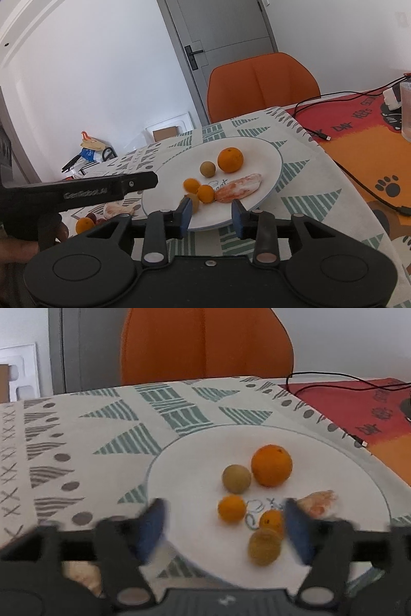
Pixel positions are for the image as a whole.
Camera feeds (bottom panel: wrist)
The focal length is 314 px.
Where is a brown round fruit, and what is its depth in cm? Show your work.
Location: (235, 477)
Edges: (221, 479), (251, 479)
Size in the image = 251 - 221 = 30 px
Actual size ≈ 2.8 cm
Distance from the camera = focal length * actual size / size in the image = 314 * 2.8 / 30 = 29.3 cm
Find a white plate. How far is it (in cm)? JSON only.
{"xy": [368, 481], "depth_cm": 27.4}
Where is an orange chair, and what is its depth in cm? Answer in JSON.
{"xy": [203, 334], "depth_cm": 79.7}
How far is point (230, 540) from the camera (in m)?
0.237
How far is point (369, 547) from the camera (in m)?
0.086
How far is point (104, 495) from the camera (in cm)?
26.6
